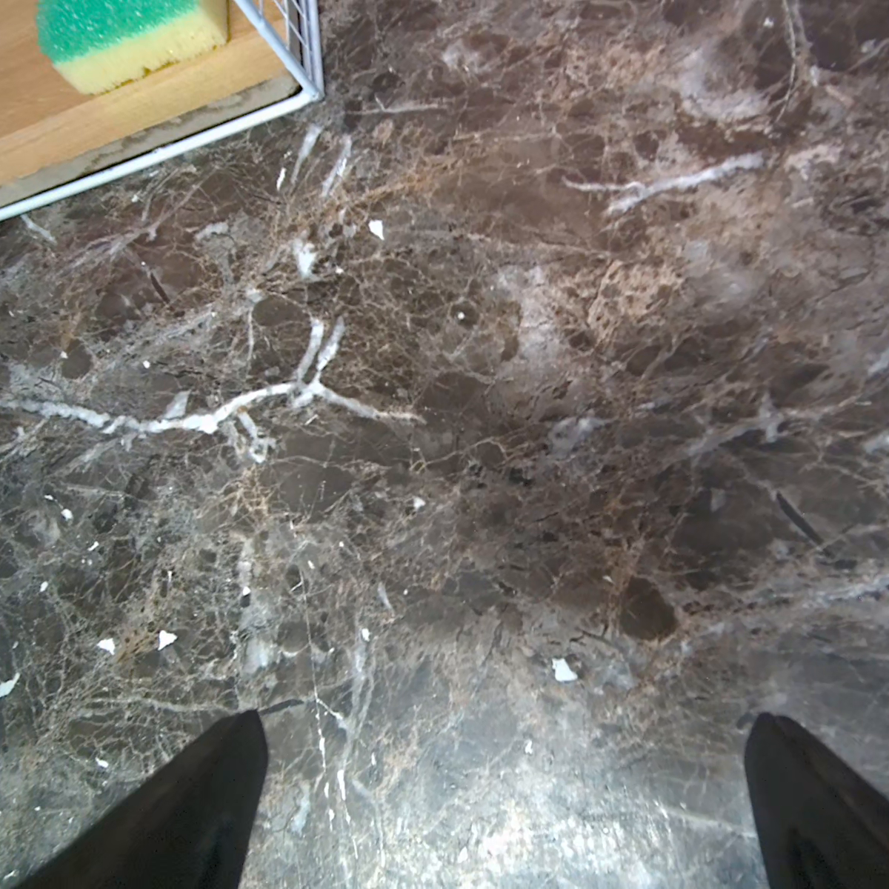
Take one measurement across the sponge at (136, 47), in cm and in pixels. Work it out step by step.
Actual size ≈ 6.3 cm
Edges: (40, 47), (215, 47)
Apparent size = 215 − 40 = 175 px
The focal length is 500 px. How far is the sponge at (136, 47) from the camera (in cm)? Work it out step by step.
Depth = focal length × actual size / apparent size = 500 × 6.3 / 175 = 18.0 cm
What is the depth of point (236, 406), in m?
0.193
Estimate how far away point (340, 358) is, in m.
0.184
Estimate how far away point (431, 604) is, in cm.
16.5
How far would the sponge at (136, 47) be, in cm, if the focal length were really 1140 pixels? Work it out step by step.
Depth = focal length × actual size / apparent size = 1140 × 6.3 / 175 = 41.0 cm
